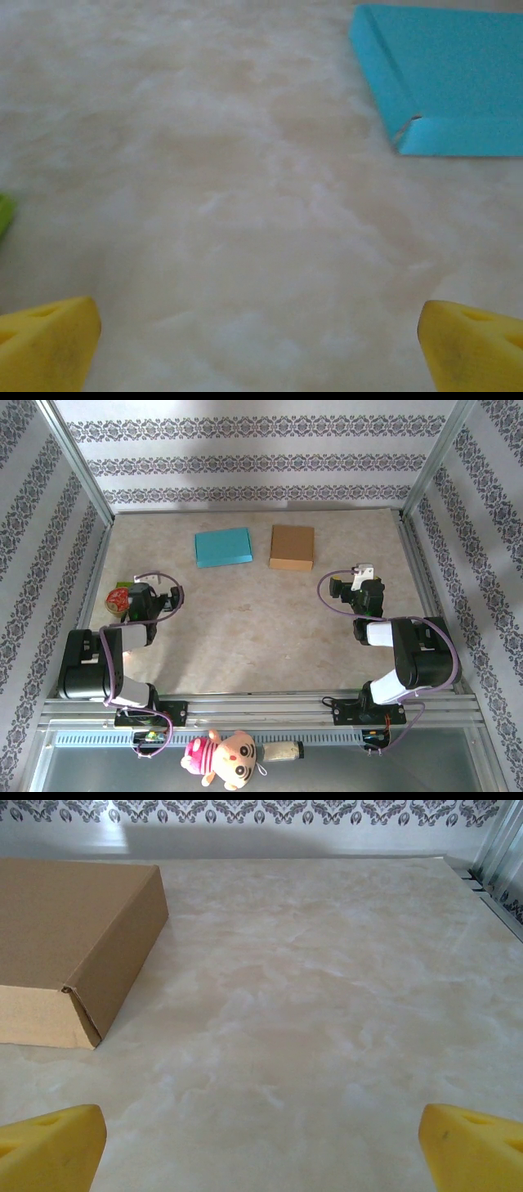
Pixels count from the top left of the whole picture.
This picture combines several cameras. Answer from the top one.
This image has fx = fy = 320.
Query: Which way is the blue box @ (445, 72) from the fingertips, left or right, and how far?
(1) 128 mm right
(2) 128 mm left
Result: (1) 128 mm right
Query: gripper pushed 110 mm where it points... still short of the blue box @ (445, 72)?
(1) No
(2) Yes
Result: (2) Yes
